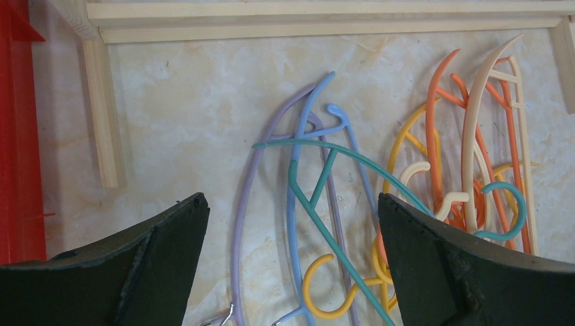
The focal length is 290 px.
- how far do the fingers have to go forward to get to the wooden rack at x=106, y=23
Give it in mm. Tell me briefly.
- 155 mm from the fingertips.
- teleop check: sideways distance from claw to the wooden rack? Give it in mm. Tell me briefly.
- 150 mm to the left, approximately.
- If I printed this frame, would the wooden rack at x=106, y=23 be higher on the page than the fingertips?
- Yes.
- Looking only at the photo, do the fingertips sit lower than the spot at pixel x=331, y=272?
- No.
